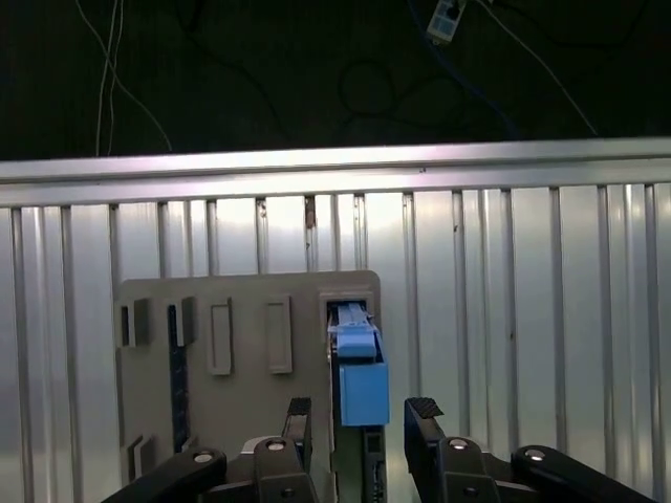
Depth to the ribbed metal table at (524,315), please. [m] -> 0.338 meters.
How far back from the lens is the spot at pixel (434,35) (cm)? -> 114.2 centimeters.
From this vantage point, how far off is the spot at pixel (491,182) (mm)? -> 336 millimeters.
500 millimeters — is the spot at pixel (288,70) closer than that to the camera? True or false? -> False.
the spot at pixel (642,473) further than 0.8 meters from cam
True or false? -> False.
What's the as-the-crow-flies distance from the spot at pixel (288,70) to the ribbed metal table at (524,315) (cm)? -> 102.1 centimeters.
